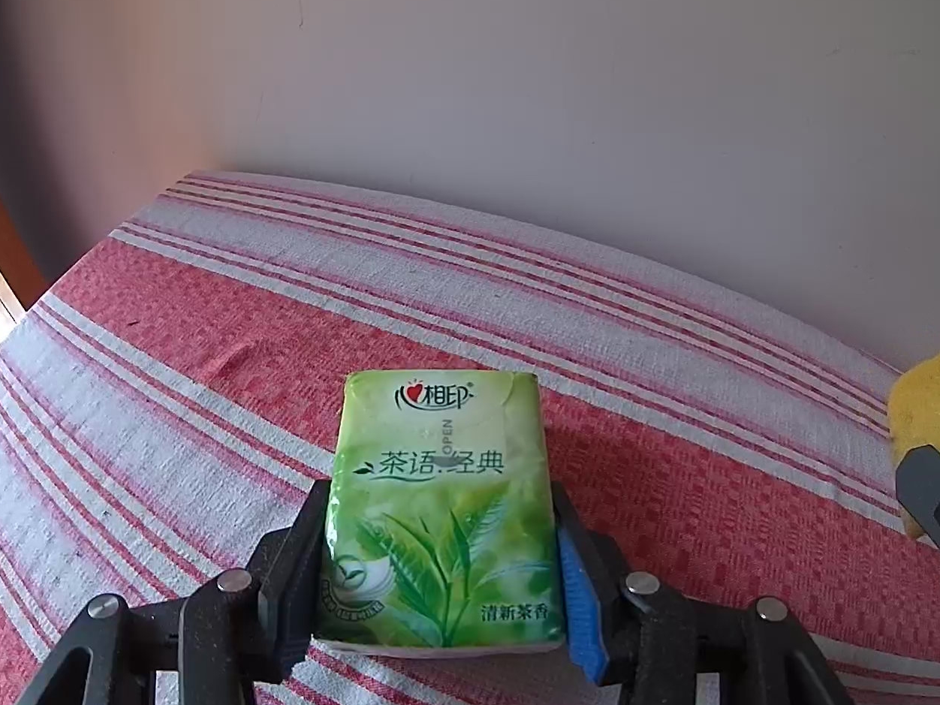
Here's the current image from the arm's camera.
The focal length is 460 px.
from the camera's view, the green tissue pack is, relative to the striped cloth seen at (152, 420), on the right.
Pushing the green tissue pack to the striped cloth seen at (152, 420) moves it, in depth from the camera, farther
